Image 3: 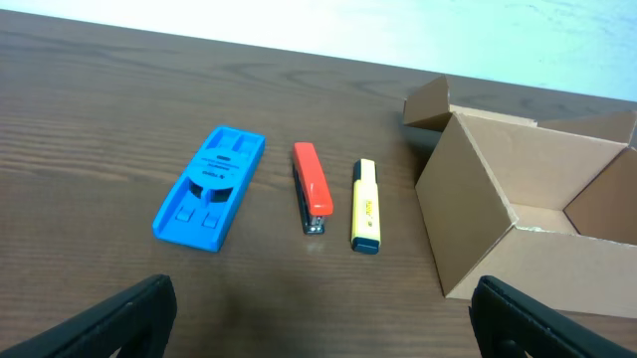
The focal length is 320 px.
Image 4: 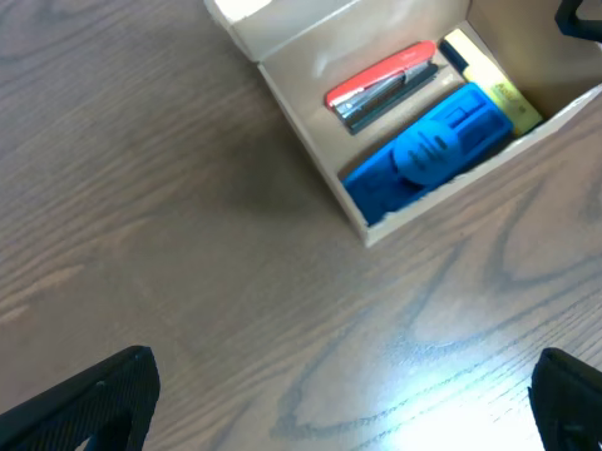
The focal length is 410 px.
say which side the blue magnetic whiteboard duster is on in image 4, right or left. right
